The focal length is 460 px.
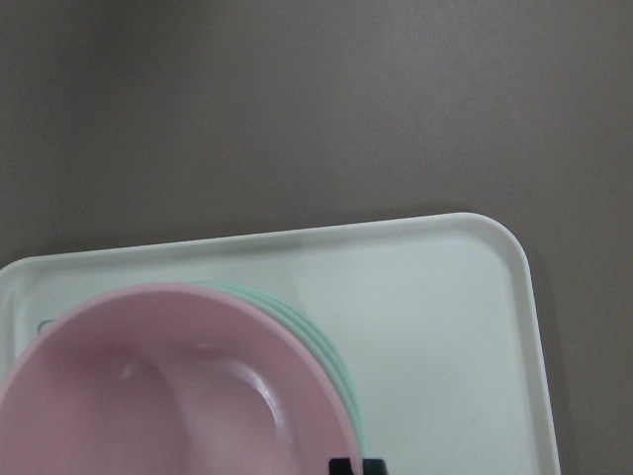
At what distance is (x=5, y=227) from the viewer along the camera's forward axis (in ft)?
0.892

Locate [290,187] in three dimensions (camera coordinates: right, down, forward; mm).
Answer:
(-16, -29, 269)

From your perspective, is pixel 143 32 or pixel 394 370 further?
pixel 143 32

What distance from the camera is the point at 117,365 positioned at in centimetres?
21.1

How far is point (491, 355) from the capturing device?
0.251 m

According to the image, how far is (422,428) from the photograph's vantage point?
248mm

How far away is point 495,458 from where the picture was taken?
9.65 inches

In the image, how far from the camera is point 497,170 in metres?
0.266

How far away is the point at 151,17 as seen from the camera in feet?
0.936

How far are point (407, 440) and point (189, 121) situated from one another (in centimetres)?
22.2

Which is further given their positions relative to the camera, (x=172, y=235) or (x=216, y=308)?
(x=172, y=235)

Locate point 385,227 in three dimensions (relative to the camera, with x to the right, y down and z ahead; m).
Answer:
(0.038, -0.005, 0.260)

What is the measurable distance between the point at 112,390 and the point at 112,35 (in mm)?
212

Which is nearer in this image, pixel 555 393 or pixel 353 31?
pixel 555 393

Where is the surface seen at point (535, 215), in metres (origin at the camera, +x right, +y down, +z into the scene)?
(0.125, -0.012, 0.262)

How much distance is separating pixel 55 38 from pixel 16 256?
0.138 metres

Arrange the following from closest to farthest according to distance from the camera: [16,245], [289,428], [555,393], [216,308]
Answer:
1. [216,308]
2. [289,428]
3. [555,393]
4. [16,245]

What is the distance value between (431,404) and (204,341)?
127 millimetres

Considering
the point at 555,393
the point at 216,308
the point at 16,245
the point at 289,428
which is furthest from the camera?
the point at 16,245

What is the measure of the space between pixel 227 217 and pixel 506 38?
7.84 inches

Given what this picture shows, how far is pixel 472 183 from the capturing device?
265 millimetres

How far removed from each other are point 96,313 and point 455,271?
183 millimetres

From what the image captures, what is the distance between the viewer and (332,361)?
0.251 m
